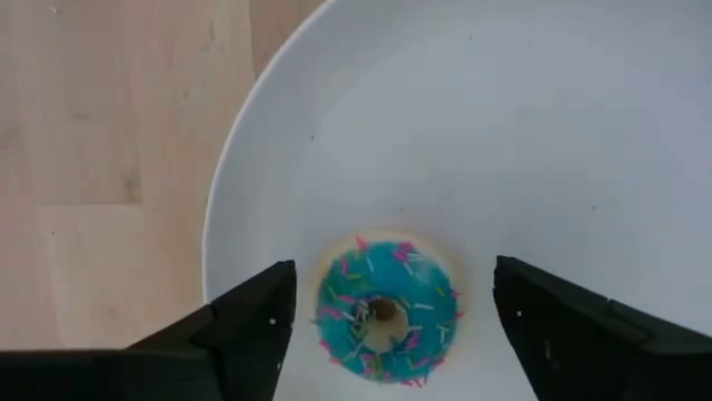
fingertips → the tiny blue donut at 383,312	14 mm
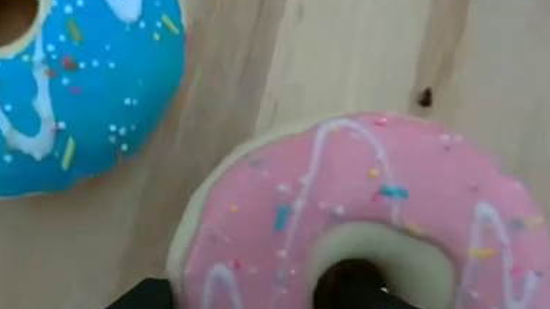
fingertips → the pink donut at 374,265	28 mm
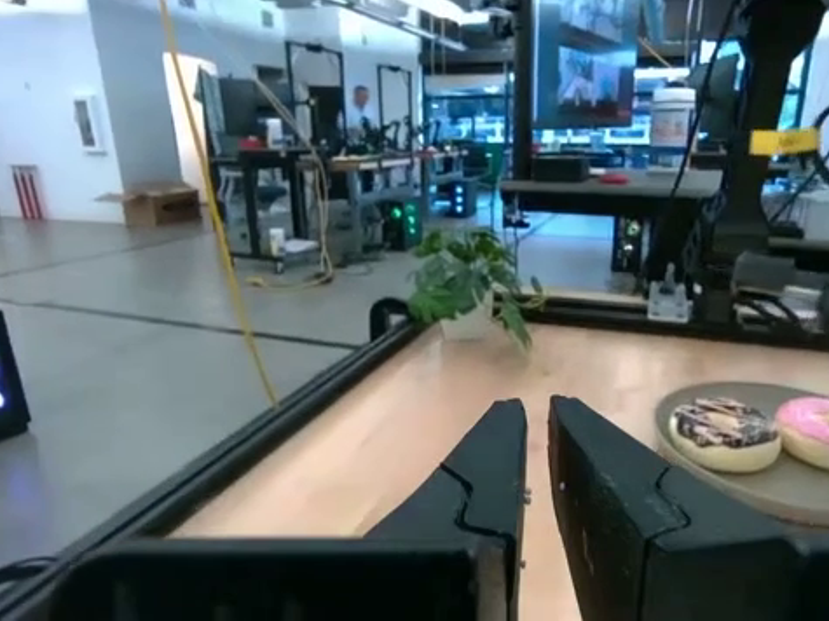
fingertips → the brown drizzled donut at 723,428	360 mm
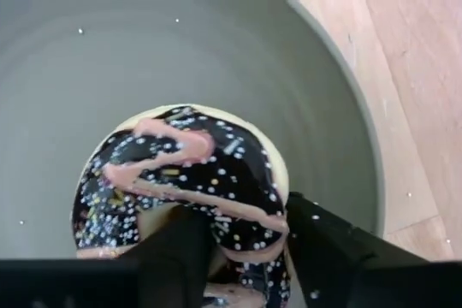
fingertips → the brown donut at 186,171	40 mm
